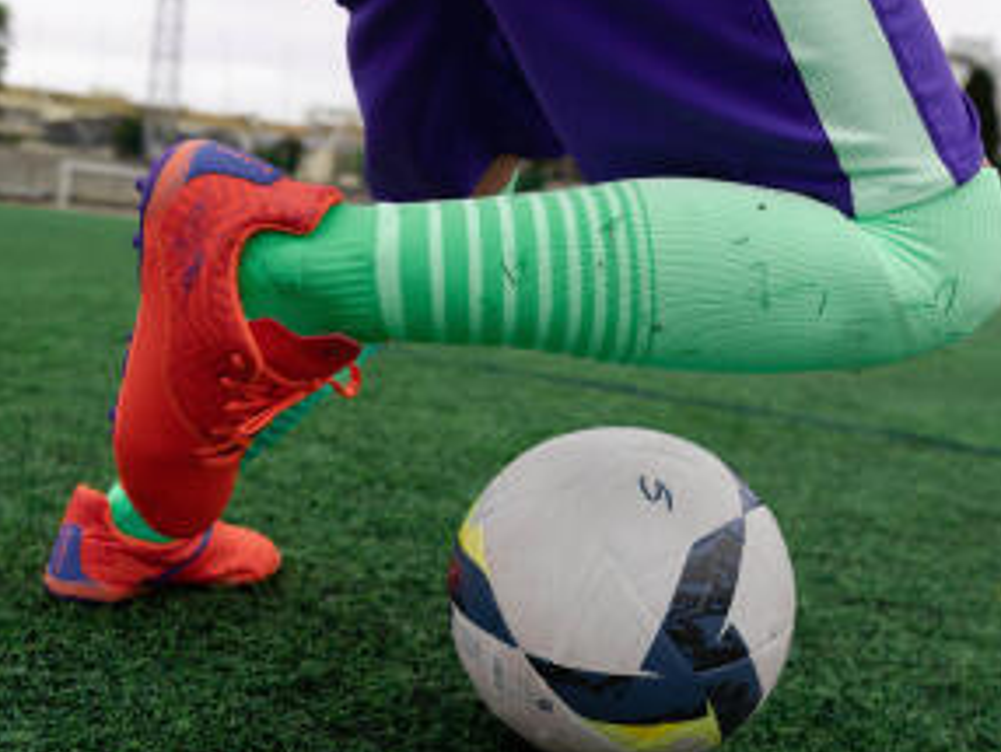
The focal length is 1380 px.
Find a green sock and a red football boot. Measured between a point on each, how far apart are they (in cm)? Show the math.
Green sock: pixel (649, 271), depth: about 75.1 cm
Red football boot: pixel (211, 337), depth: about 82.3 cm
Offset in the image plane: about 25.0 cm
Depth offset = 82.3 - 75.1 = 7.2 cm
Straight-line distance = sqrt(offset in the image plane^2 + depth offset^2) = sqrt(25.0^2 + 7.2^2) = 26.0 cm
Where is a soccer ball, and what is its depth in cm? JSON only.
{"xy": [621, 599], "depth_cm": 86.8}
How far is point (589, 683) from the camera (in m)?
0.850
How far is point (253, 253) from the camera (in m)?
0.796
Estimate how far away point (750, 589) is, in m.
0.894
